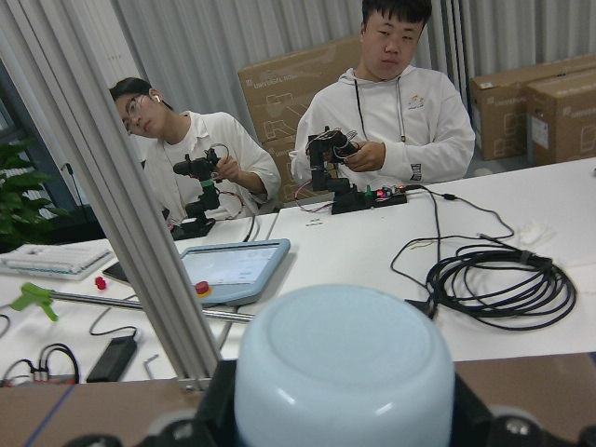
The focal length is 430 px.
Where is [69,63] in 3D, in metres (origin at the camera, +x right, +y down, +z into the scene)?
(-0.212, -0.147, 0.397)

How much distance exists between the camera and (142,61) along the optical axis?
10.893ft

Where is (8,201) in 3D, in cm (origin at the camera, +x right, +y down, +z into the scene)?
(-177.1, -13.3, 262.4)

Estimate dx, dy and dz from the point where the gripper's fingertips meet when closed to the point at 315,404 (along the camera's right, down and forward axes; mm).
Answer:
(-8, -17, -64)

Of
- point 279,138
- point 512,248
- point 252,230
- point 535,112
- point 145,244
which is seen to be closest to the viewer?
point 145,244

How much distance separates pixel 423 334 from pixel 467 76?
3.31 meters

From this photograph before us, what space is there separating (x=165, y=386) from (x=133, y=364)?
0.22m

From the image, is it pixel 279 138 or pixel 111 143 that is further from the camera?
pixel 279 138

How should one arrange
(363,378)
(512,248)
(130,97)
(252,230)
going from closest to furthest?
(363,378) < (512,248) < (252,230) < (130,97)

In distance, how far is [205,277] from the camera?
95.4cm

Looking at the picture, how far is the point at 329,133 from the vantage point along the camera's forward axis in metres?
1.15

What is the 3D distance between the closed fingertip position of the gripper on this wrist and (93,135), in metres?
0.37

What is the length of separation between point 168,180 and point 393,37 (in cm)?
89.8

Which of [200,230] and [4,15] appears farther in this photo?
[200,230]

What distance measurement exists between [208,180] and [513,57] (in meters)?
2.62

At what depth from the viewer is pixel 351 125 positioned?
4.647 ft

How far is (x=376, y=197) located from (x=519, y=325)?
54.0 cm

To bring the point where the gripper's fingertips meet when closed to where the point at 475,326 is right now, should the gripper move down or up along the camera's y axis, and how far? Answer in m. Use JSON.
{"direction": "down", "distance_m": 0.104}

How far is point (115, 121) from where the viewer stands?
0.43m

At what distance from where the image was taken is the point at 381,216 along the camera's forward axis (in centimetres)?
106.9

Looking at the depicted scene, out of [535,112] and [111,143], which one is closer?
[111,143]

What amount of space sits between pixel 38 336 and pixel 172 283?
661 mm

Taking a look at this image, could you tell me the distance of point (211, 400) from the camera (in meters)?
0.12

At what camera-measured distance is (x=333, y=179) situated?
3.751ft

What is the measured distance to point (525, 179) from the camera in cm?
105.1

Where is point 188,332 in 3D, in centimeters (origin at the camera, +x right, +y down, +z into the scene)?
(-13.9, 13.6, 53.9)

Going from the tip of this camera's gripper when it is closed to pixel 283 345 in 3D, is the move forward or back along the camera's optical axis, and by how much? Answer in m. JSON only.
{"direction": "back", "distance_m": 0.048}
